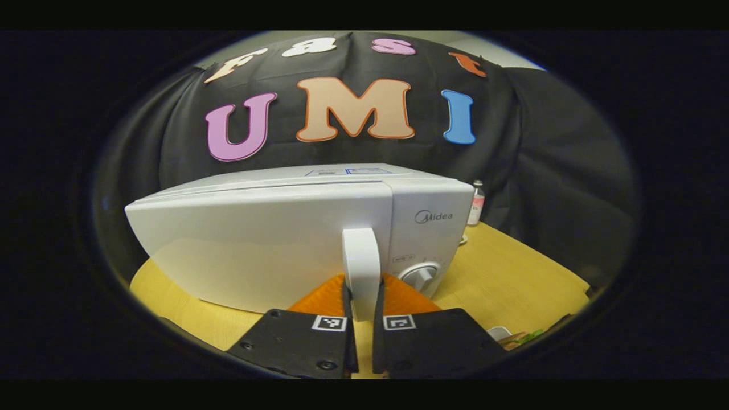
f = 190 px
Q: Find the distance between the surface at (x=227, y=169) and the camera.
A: Approximately 47.6 centimeters
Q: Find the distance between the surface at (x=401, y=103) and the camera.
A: Approximately 48.7 centimeters
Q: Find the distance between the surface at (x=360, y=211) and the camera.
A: Approximately 12.2 centimeters
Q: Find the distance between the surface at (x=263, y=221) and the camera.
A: Approximately 11.5 centimeters
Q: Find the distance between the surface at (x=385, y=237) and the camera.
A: Approximately 13.5 centimeters
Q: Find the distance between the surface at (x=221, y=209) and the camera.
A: Approximately 10.6 centimeters
